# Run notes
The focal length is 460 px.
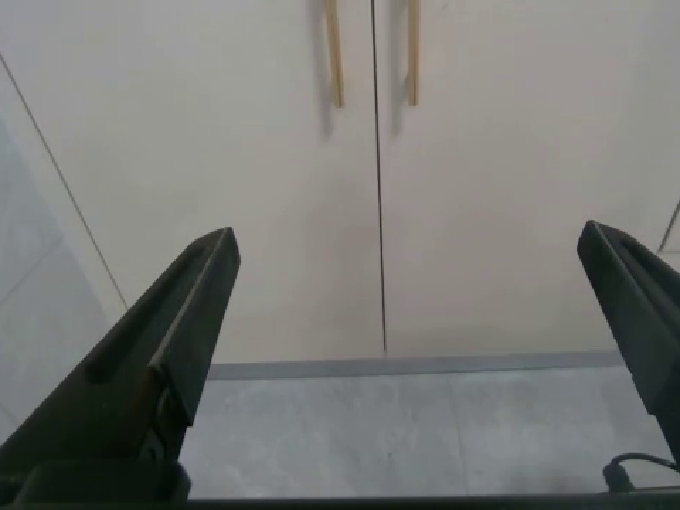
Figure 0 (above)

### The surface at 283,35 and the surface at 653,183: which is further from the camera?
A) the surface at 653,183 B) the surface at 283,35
A

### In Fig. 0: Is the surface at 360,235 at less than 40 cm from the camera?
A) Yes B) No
B

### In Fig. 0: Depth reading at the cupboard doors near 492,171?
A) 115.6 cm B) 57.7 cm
B

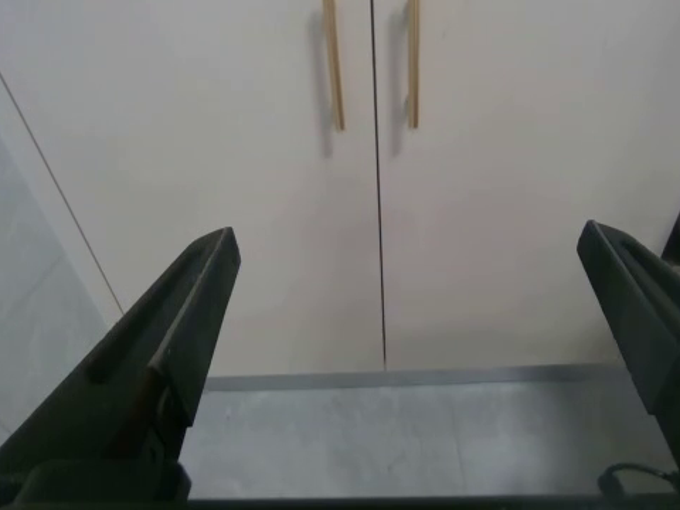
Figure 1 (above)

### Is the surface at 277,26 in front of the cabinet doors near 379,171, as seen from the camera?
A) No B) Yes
B

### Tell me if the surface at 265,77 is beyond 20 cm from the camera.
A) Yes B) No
A

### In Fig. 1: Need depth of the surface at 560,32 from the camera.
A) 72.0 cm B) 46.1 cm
B

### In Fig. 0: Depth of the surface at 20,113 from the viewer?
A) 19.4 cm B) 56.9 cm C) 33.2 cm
B

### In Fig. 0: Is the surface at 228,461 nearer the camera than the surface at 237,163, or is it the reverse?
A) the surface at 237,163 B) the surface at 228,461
A

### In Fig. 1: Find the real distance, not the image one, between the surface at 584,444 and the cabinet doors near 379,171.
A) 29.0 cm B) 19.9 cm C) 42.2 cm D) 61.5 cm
D

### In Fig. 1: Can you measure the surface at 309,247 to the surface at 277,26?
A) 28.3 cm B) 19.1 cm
A

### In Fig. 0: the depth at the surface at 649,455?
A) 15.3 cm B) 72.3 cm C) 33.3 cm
B

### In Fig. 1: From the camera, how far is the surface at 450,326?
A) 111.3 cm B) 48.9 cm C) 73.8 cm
C

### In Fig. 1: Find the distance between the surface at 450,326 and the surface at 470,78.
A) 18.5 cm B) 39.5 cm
B

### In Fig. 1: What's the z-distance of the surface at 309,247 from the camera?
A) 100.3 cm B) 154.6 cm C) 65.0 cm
C

